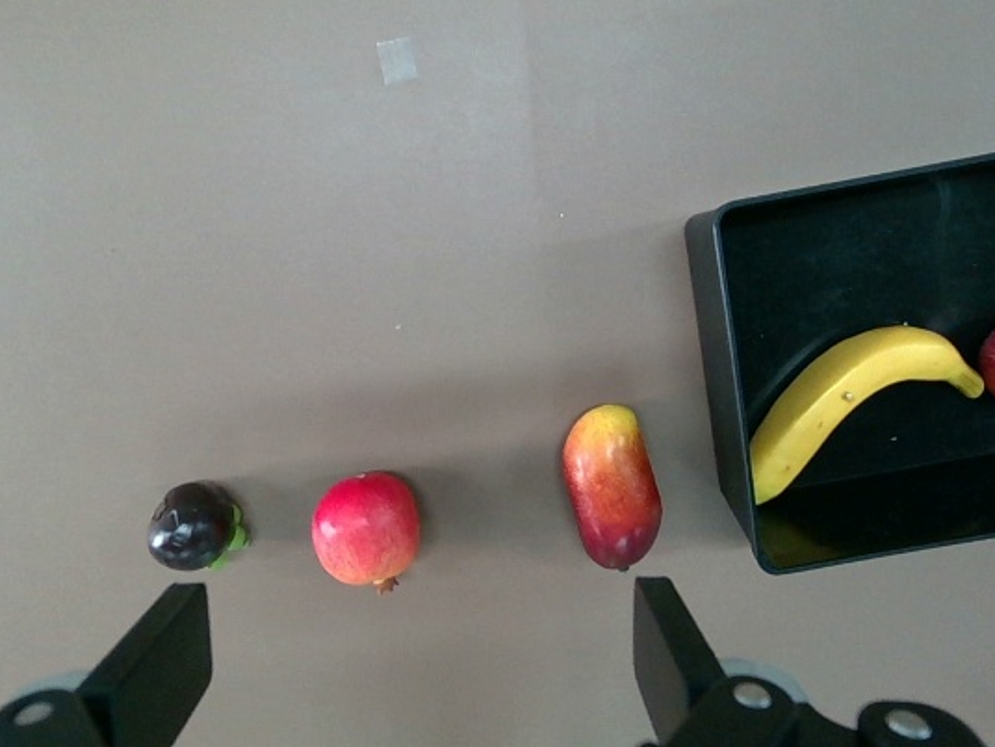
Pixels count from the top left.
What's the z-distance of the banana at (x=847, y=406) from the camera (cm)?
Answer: It's roughly 50.4 centimeters from the lens.
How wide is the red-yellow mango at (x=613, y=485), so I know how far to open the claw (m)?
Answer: Maybe 0.062 meters.
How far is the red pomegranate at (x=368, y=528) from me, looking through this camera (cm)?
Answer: 50.1 centimeters, roughly.
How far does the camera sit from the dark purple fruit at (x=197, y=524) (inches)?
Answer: The camera is 20.3 inches from the dark purple fruit at (x=197, y=524).
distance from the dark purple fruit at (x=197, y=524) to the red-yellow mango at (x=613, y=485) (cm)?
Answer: About 29.9 centimeters, straight-line.
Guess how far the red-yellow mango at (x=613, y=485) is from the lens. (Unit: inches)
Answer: Close to 19.9 inches.
